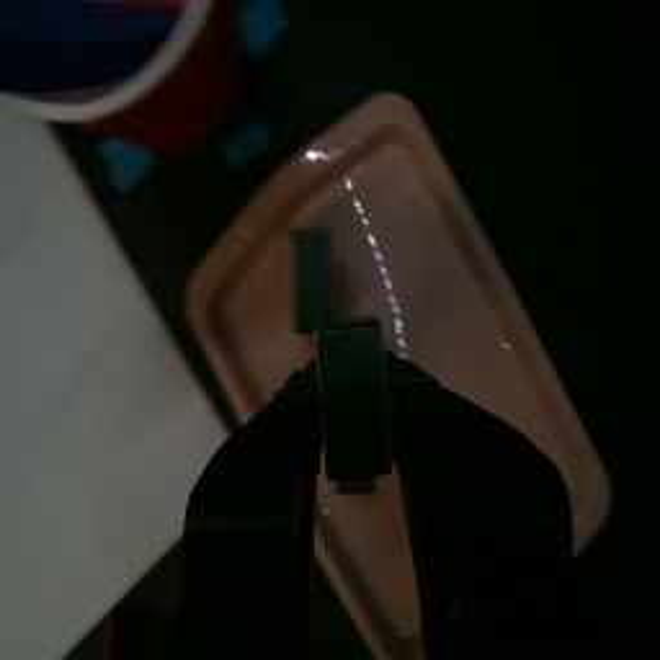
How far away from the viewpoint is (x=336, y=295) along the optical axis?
21.3 centimetres

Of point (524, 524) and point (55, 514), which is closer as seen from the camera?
point (524, 524)

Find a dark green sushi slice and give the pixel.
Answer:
(351, 434)

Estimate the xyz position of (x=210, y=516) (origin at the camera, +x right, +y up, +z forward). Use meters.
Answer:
(-0.022, -0.025, 0.071)

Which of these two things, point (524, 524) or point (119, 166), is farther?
point (119, 166)

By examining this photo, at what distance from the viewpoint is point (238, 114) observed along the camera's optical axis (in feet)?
0.682

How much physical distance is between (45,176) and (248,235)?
110 mm

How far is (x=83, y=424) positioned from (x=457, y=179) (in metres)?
0.223

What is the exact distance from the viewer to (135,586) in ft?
0.721

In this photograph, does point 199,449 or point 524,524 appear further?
point 199,449

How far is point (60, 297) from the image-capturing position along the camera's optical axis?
211mm

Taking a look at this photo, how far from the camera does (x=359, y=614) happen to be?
21.2cm

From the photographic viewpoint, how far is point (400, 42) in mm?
208

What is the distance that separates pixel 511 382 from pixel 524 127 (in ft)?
0.335

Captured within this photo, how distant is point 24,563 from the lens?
8.61 inches

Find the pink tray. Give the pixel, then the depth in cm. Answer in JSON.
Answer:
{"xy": [436, 284], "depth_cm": 21.4}

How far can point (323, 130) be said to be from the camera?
20.9 centimetres

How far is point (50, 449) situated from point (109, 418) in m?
0.035

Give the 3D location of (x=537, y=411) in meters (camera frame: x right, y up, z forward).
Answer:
(0.110, -0.032, 0.215)
